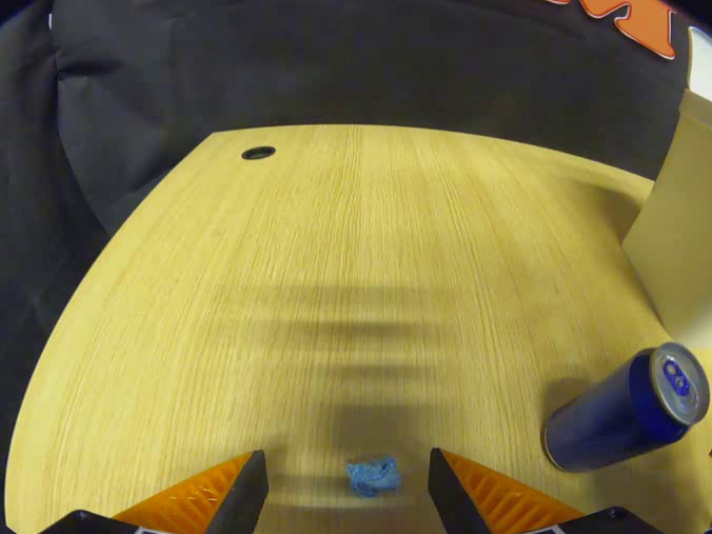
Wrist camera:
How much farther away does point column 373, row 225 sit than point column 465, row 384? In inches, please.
4.4 inches
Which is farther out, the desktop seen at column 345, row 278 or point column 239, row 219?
Point column 239, row 219
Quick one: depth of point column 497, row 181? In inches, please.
14.8 inches
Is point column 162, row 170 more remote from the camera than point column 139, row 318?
Yes
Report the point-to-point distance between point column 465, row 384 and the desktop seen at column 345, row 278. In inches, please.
4.7 inches
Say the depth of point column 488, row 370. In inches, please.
7.6 inches
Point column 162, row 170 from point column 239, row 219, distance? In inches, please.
11.5 inches
